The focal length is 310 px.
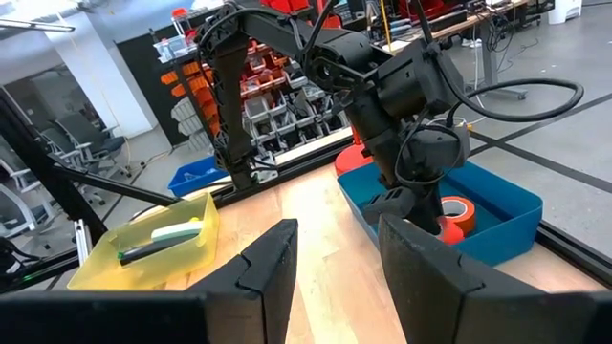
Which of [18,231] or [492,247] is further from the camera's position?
[18,231]

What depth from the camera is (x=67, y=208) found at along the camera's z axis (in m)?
0.68

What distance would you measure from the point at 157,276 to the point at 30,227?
334.7 centimetres

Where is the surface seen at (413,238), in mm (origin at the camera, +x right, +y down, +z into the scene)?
(29, 17, 82)

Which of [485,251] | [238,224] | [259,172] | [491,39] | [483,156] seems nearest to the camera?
[485,251]

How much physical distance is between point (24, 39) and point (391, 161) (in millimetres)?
5494

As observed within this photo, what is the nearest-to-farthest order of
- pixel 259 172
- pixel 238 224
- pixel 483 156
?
pixel 238 224 < pixel 259 172 < pixel 483 156

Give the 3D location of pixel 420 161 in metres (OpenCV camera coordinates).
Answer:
(0.132, -0.015, 0.352)

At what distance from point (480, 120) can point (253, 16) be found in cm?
301.8

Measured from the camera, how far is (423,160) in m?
0.35

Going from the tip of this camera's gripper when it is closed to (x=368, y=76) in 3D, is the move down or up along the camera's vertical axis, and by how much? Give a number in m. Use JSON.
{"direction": "up", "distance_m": 0.124}

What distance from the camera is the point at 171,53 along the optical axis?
2.91 m

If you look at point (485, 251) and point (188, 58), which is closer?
point (485, 251)

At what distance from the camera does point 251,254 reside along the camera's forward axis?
73 millimetres

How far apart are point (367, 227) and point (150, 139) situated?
516.3 cm

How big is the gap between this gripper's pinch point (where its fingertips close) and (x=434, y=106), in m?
0.24

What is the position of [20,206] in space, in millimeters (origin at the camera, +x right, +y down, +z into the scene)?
(-2716, 303, 2900)

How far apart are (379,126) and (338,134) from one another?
589mm

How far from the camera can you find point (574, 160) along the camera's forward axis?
1949mm

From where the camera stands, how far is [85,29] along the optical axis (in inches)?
168.19

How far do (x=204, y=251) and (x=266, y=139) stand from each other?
2169 millimetres

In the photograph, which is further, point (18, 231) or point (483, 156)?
point (18, 231)

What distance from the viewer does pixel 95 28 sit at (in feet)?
14.21

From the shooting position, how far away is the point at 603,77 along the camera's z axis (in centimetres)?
269.0

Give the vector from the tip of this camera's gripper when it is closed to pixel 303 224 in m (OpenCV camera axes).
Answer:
(-0.014, 0.075, 0.479)

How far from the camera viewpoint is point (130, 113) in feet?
15.67

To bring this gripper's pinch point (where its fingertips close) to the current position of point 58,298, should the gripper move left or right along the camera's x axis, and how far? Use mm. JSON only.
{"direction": "left", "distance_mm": 38}
